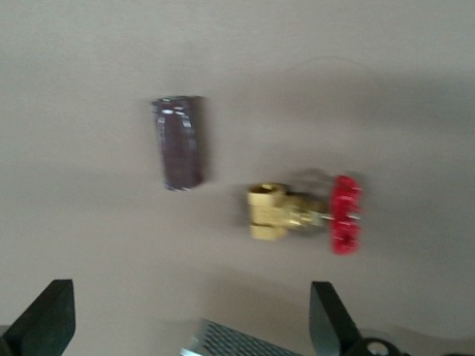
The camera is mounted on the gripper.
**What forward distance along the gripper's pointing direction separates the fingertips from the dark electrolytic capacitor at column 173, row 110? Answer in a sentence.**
Only counting the approach direction, the dark electrolytic capacitor at column 173, row 110 is forward of the fingertip plane by 11 cm.

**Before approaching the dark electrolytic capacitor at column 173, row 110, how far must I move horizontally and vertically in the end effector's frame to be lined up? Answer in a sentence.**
The sideways and vertical offset from the gripper's axis to the dark electrolytic capacitor at column 173, row 110 is 2 cm to the left and 8 cm up.

